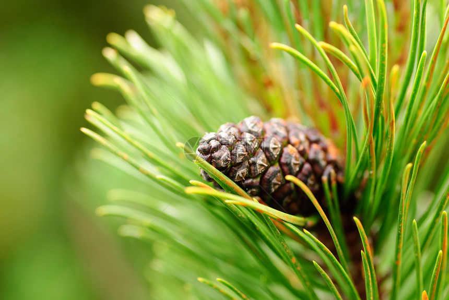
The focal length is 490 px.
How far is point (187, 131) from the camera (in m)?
0.140
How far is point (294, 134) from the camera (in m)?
0.114
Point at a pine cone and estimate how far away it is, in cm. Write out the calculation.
Location: (271, 160)
Edge pixels: (199, 142), (340, 178)
Size in the image = √((340 - 199)² + (178 - 142)²) = 146 px
Physical size ≈ 3.2 cm
Depth = focal length × physical size / size in the image = 490 × 3.2 / 146 = 10.7 cm
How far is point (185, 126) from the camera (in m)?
0.142
